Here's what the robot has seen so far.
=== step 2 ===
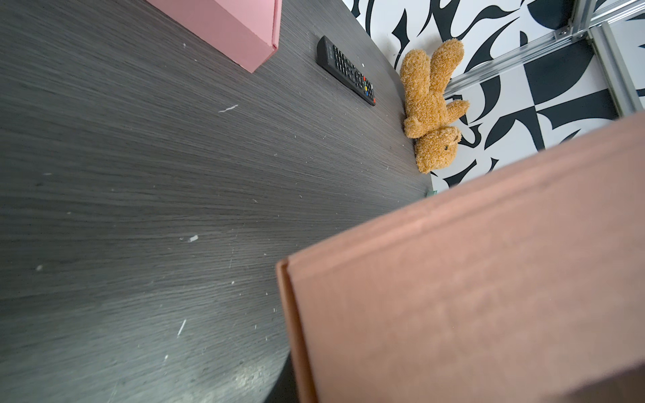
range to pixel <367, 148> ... 42.8 centimetres
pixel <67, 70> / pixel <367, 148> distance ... 37.2 centimetres
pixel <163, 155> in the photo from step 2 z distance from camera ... 16.8 centimetres
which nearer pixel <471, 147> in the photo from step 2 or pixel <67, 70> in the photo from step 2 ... Pixel <67, 70> in the photo from step 2
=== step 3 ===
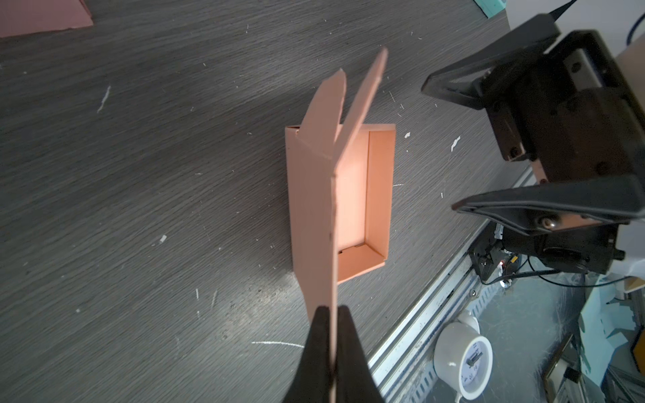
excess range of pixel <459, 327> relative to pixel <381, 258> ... 10.4 centimetres
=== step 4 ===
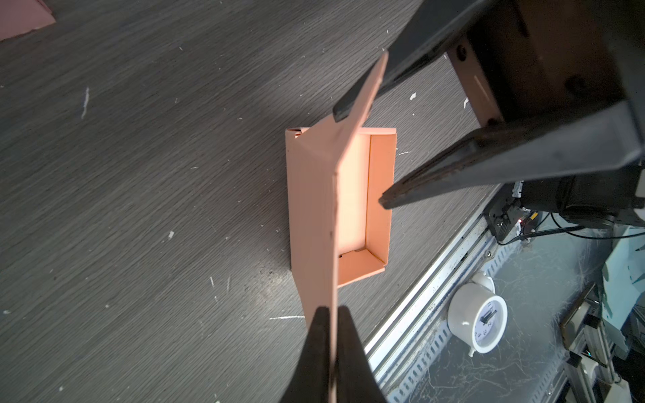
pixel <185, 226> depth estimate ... 21.3 centimetres
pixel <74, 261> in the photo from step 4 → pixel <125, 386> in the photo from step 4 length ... 11.7 centimetres
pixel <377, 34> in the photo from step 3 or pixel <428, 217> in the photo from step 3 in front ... Pixel <377, 34> in the photo from step 3
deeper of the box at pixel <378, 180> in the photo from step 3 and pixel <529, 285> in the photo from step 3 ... Pixel <529, 285> in the photo from step 3
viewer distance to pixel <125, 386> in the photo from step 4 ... 20.6 centimetres
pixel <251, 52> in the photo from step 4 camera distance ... 22.3 centimetres
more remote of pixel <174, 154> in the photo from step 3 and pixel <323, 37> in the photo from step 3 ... Pixel <323, 37> in the photo from step 3
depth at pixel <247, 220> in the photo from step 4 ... 23.5 centimetres
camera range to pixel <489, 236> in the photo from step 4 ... 39.9 centimetres
